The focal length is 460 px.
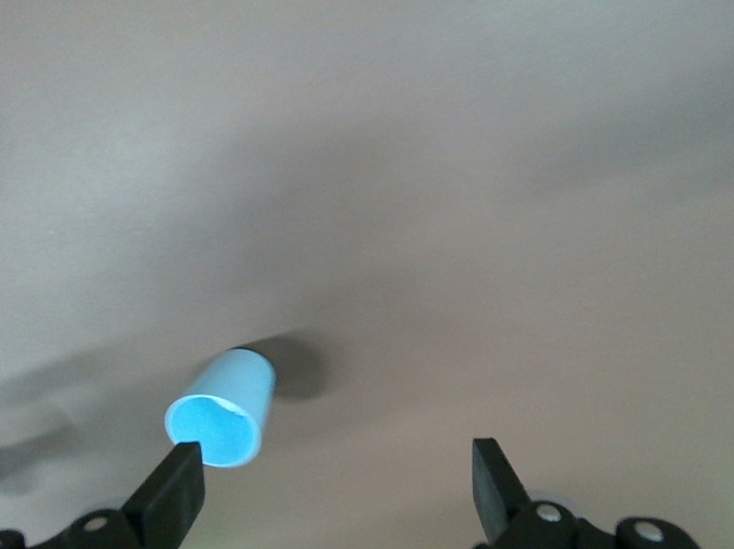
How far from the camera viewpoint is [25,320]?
43.9 centimetres

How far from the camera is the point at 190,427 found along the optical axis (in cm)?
35.6

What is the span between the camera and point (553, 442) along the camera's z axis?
0.447 meters

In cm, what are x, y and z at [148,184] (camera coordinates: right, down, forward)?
(-17.7, -7.3, 37.1)

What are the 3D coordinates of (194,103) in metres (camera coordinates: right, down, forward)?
(-0.128, -0.128, 0.341)

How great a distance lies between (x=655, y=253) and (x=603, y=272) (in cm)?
4.1

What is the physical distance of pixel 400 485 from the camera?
49.3cm

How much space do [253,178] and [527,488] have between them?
41.2cm

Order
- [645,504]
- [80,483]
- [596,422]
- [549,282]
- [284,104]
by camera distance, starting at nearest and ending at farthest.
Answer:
[284,104] → [549,282] → [596,422] → [645,504] → [80,483]

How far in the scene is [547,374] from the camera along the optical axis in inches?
16.33

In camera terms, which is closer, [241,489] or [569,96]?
[569,96]

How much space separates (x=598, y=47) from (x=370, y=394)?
339 millimetres

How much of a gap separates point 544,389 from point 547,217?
0.549 feet

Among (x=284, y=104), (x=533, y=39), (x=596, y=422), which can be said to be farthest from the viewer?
(x=596, y=422)

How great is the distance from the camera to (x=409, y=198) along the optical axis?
358 mm

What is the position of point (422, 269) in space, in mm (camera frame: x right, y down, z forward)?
(47, -4, 383)

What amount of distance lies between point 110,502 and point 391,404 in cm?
37.6

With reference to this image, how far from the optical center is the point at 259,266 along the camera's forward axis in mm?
393

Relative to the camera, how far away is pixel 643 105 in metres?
0.315

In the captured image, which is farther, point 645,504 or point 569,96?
point 645,504

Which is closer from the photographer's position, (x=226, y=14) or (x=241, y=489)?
(x=226, y=14)

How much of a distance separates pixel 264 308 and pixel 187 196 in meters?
0.115

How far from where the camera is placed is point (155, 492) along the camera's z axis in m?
0.117
